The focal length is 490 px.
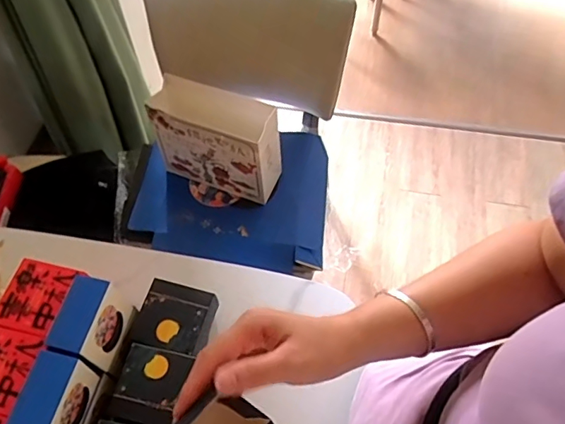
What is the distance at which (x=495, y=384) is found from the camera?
30.5cm

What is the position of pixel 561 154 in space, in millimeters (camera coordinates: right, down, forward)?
(910, -187, 1657)

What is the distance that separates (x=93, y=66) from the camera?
135.8 cm

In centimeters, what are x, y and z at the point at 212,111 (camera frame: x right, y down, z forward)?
(-14.3, -20.6, 101.1)

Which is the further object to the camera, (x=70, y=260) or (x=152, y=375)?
(x=70, y=260)

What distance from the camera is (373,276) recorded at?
1.52 metres

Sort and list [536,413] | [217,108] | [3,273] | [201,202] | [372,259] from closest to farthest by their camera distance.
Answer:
1. [536,413]
2. [3,273]
3. [217,108]
4. [201,202]
5. [372,259]

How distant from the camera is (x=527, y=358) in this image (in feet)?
0.96

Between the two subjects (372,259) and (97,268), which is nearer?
(97,268)

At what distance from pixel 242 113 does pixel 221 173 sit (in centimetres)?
14.0

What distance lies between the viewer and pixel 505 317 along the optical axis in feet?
1.37

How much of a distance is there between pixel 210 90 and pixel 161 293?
50.6cm

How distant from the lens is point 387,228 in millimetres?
1571

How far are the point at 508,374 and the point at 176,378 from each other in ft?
1.29

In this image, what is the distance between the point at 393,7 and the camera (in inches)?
81.08

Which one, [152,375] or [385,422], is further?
[152,375]

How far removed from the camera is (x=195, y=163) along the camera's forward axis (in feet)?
3.52

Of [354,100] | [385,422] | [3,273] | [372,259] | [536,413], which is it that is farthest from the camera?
[354,100]

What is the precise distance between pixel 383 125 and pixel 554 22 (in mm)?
730

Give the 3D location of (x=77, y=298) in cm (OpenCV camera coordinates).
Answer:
(-23.4, 9.8, 55.3)

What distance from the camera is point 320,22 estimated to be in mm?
1074

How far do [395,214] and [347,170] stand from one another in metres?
0.21

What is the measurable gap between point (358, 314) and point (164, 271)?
0.42m
